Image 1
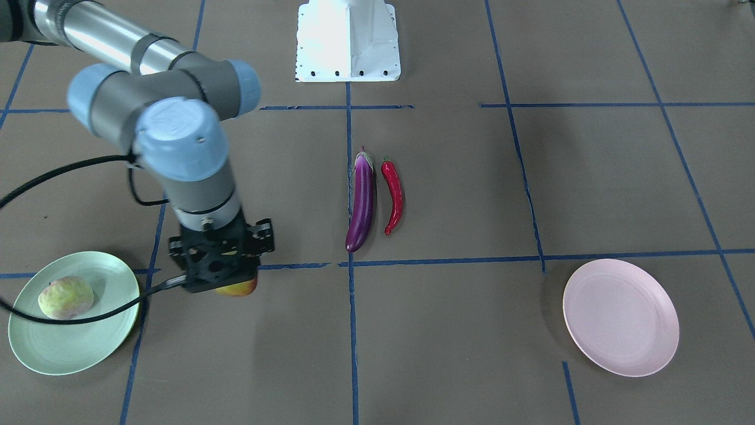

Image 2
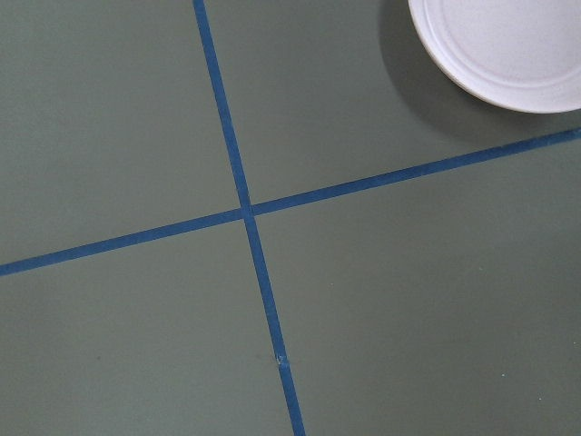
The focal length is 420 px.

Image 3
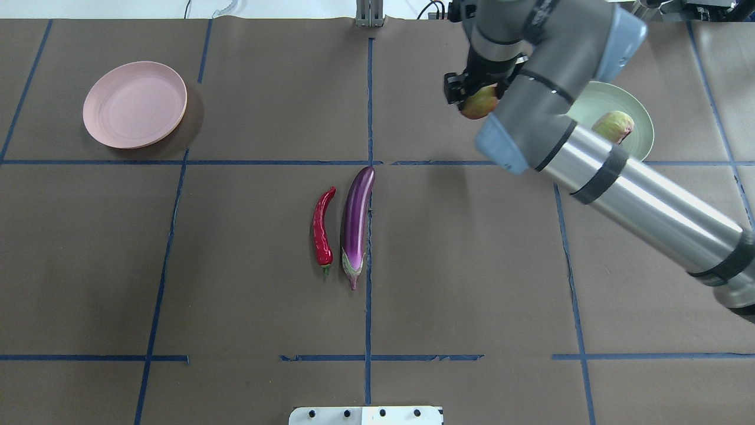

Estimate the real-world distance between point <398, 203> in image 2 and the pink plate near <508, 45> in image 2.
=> Around 17 cm
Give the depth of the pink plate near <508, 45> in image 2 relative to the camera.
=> Around 38 cm
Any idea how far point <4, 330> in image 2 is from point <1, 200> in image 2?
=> Around 12 cm
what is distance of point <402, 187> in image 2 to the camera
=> Around 38 cm
